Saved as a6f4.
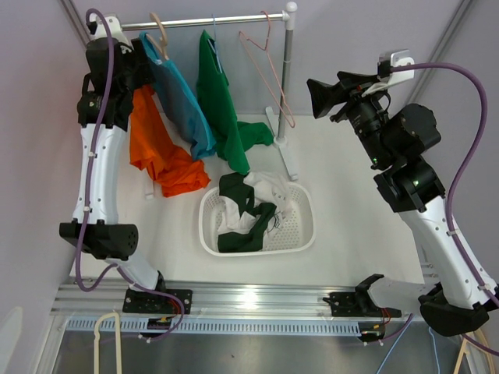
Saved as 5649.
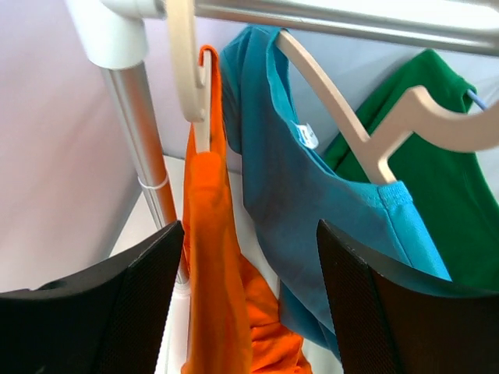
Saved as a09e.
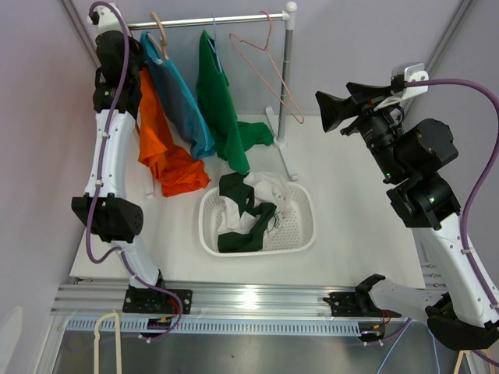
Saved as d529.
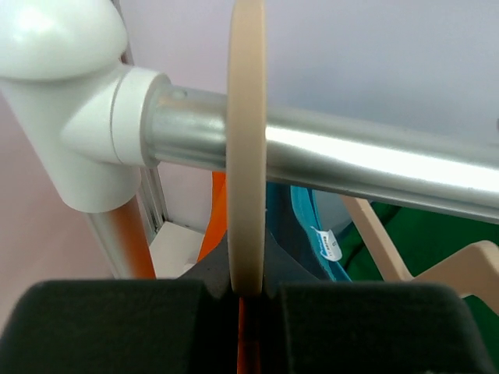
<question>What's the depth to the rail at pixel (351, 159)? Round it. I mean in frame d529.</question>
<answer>About 0.07 metres from the camera.</answer>
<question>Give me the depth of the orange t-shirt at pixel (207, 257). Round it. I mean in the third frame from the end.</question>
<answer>0.16 metres.</answer>
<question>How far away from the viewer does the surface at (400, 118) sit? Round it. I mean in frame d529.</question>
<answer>0.33 metres, roughly.</answer>
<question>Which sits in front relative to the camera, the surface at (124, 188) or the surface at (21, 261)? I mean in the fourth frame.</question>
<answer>That would be the surface at (124, 188).</answer>
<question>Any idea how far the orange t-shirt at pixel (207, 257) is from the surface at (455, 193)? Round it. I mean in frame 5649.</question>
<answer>Roughly 0.26 metres in a straight line.</answer>
